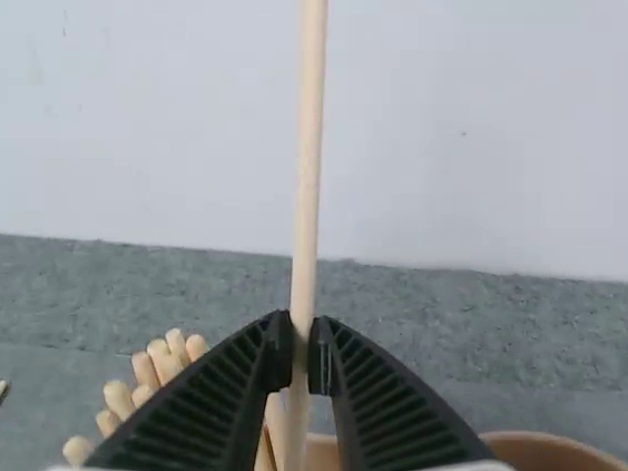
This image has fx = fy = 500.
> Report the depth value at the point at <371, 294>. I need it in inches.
16.1 inches.
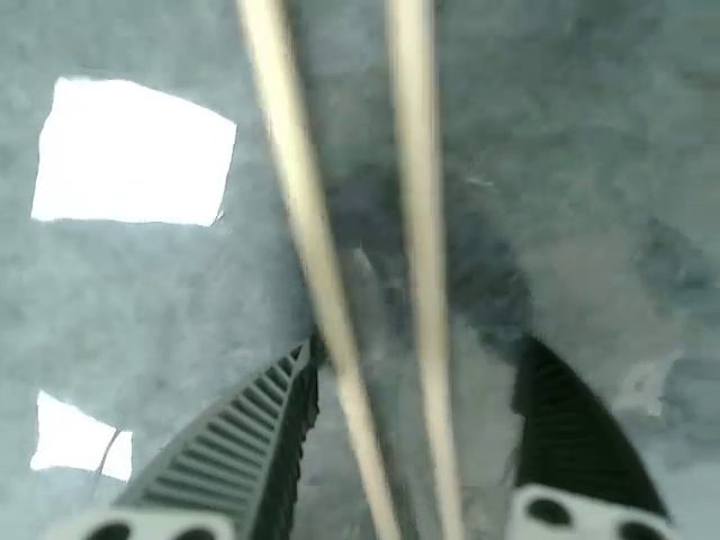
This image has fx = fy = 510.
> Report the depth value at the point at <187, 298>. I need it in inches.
4.4 inches.
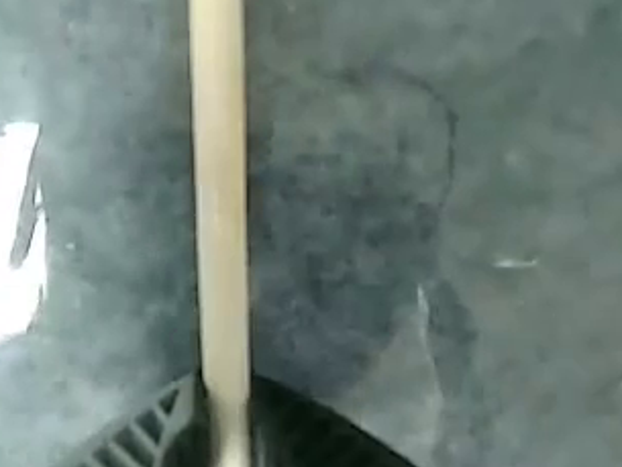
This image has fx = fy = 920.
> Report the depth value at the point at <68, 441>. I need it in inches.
4.6 inches.
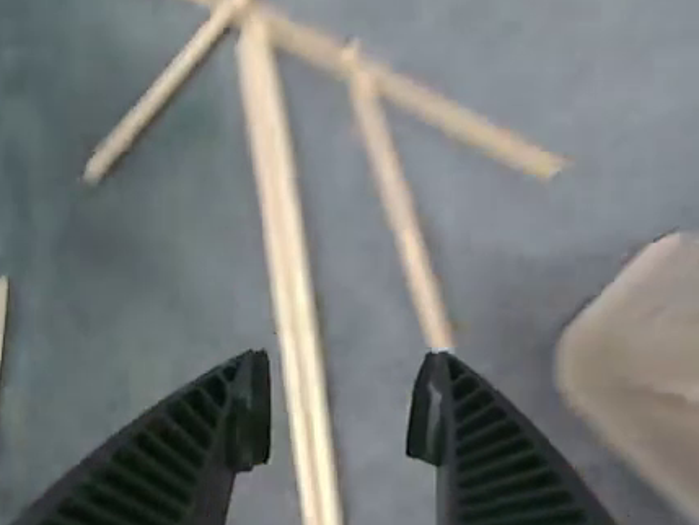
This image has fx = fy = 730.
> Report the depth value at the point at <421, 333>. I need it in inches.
9.9 inches.
